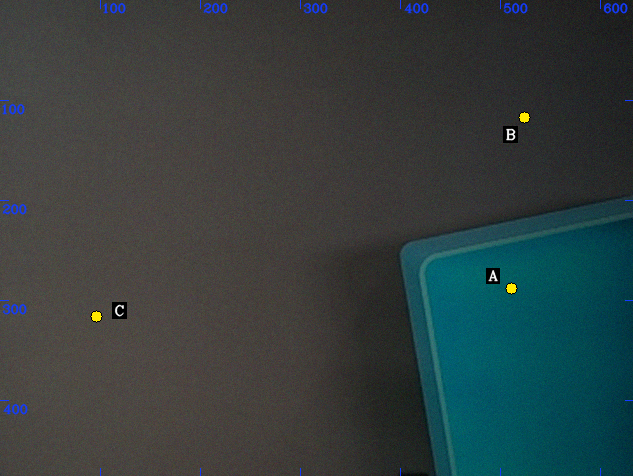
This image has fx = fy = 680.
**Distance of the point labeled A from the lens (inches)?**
24.4 inches

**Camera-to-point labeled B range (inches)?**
23.5 inches

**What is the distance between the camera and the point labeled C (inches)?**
22.7 inches

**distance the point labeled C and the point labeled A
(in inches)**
14.5 inches

